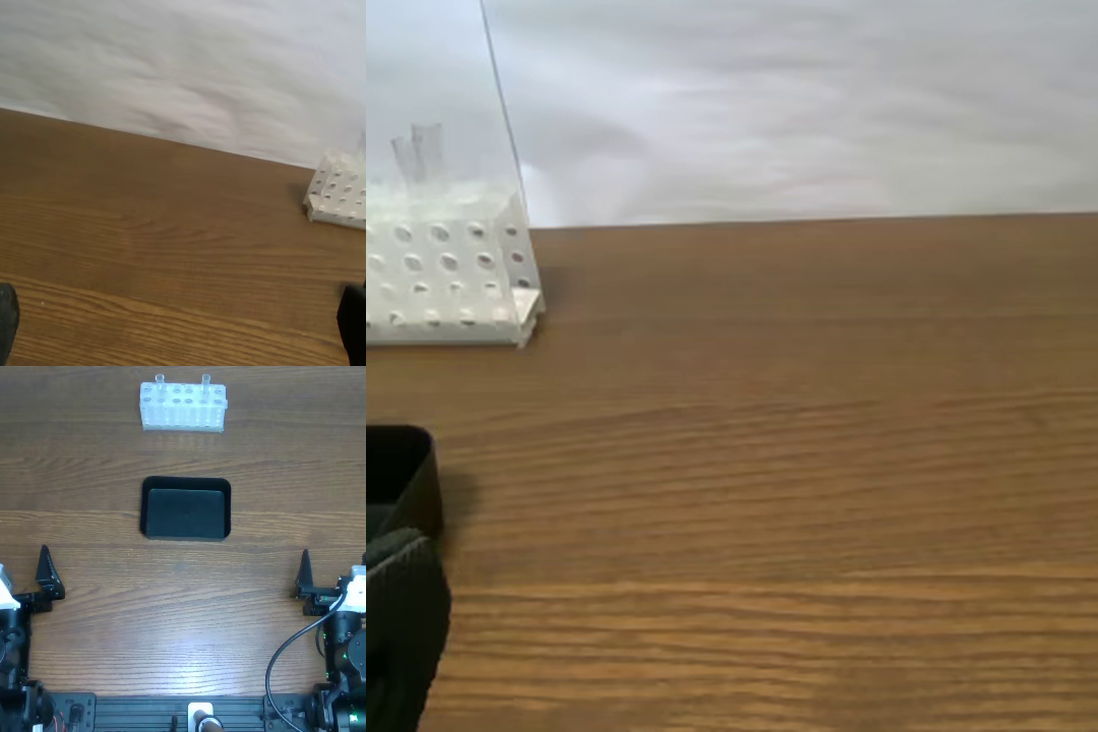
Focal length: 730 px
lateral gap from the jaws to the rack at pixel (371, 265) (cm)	27.6 to the left
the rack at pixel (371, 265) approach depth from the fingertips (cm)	30.7
